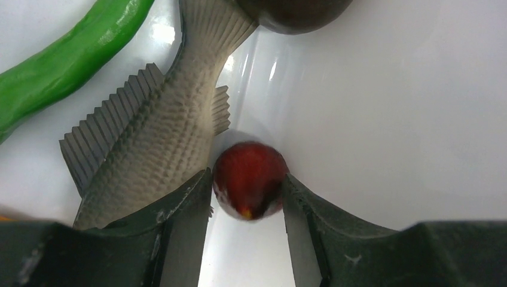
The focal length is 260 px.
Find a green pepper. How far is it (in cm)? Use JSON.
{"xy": [39, 82], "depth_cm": 10.7}
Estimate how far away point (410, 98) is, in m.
0.206
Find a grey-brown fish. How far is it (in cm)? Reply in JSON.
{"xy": [136, 149], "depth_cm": 12.8}
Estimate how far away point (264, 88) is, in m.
0.166
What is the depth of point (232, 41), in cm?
13.5
